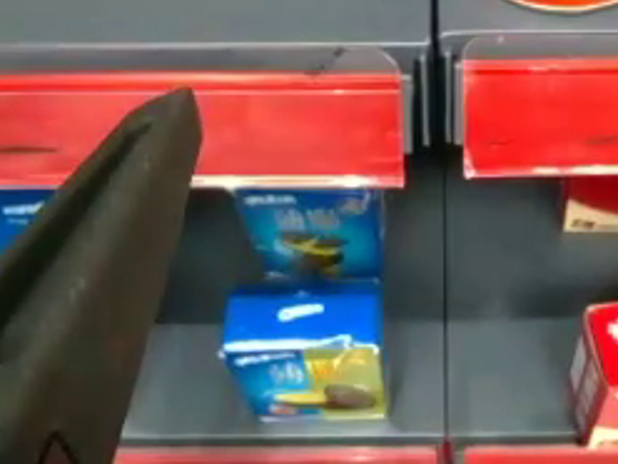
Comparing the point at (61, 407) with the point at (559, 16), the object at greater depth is the point at (559, 16).
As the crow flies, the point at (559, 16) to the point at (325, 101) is 0.079 m.
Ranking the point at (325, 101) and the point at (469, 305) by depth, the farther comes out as the point at (469, 305).
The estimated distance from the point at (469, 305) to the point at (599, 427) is 0.137 m.
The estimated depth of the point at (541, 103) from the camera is 0.242 m.
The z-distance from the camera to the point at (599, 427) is 0.515 m.
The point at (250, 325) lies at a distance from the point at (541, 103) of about 0.297 m.
